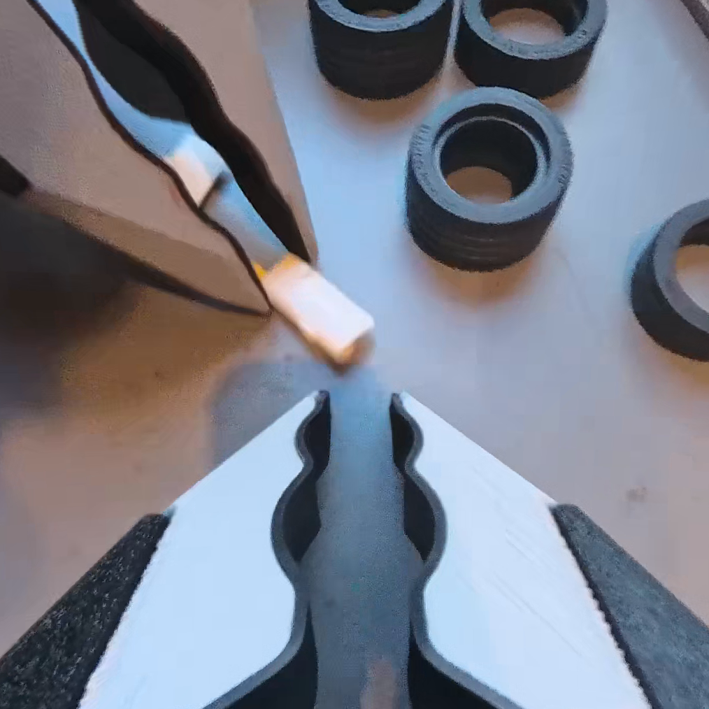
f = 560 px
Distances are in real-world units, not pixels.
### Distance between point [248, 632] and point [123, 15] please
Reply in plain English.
A string stretched from point [248, 632] to point [123, 15] would measure 124 mm.

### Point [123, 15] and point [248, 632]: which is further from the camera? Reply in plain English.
For point [123, 15] versus point [248, 632], the deeper object is point [123, 15].

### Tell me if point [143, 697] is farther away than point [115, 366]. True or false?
false

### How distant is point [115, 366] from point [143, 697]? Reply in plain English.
Measured point to point, point [143, 697] and point [115, 366] are 120 mm apart.

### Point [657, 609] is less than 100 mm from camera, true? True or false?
true

